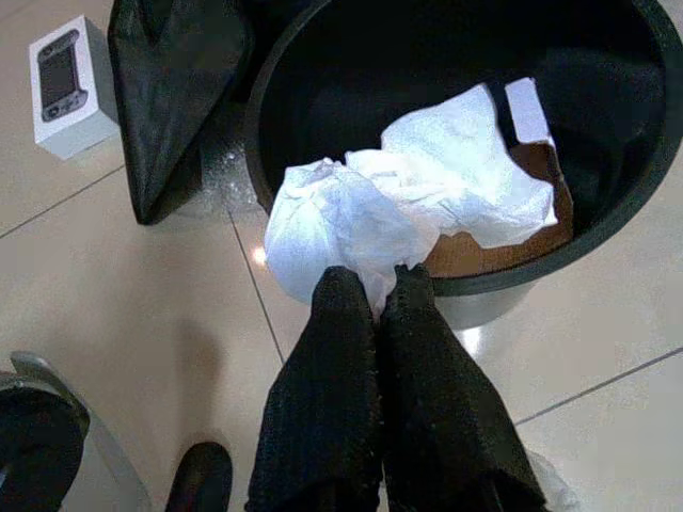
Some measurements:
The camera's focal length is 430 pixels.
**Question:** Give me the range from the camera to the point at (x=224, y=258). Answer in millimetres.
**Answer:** 573

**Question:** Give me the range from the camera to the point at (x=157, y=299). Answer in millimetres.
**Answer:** 590

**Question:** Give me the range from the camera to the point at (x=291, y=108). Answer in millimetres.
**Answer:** 322

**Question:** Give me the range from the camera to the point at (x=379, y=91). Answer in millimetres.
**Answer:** 378

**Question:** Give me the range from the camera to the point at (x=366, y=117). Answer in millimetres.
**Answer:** 390

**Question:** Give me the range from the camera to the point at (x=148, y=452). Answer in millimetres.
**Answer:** 544

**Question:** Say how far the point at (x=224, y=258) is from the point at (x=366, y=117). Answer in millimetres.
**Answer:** 287

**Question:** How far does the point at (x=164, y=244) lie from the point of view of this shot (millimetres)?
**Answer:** 601

